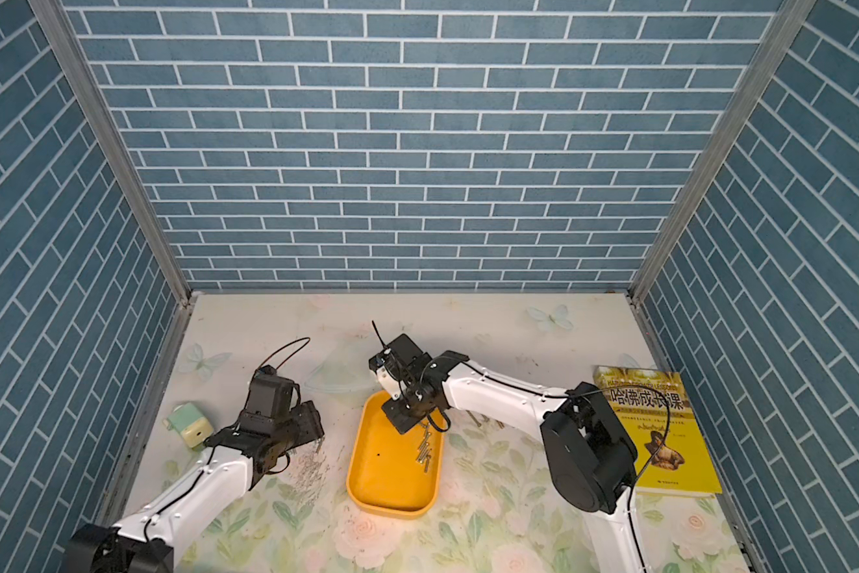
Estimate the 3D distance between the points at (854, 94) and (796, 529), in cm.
67.4
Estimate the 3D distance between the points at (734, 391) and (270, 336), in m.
0.985
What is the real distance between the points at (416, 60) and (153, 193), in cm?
62.8
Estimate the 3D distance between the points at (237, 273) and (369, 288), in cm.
34.1
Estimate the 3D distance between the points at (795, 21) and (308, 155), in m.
0.865
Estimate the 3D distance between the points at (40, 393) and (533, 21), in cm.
100.5
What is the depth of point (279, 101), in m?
0.896
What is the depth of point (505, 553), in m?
0.838
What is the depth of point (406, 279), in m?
1.248
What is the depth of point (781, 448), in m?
0.821
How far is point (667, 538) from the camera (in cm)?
85.3
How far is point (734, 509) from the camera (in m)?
0.937
